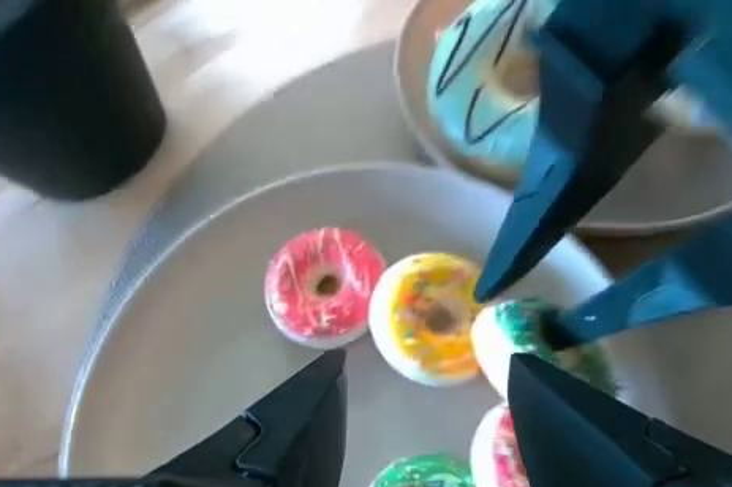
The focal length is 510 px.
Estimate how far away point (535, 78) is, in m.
0.215
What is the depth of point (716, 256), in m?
0.109
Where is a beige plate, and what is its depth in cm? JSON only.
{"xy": [691, 181], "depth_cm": 22.2}
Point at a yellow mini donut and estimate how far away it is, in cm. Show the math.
Pixel: (424, 307)
Edge pixels: (426, 253), (426, 383)
Span in the image = 383 - 253 = 130 px
True span ≈ 4.8 cm
Distance from the camera = focal length × true span / span in the image = 510 × 4.8 / 130 = 18.8 cm
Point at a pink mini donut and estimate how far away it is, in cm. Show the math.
Pixel: (326, 268)
Edge pixels: (303, 343), (337, 228)
Span in the image = √((337 - 303)² + (343 - 228)²) = 120 px
True span ≈ 4.9 cm
Distance from the camera = focal length × true span / span in the image = 510 × 4.9 / 120 = 20.8 cm
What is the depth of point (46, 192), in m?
0.246
